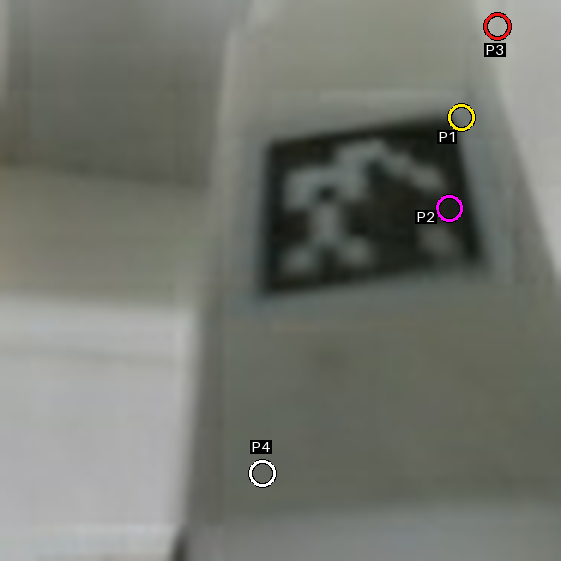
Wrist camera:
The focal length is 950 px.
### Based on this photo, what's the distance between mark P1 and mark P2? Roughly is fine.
0.01m

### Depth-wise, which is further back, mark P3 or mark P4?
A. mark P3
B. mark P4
A.

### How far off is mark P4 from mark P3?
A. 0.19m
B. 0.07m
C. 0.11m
B.

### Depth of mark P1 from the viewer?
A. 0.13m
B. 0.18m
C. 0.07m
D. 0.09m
D.

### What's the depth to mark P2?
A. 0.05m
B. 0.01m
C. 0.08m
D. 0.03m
C.

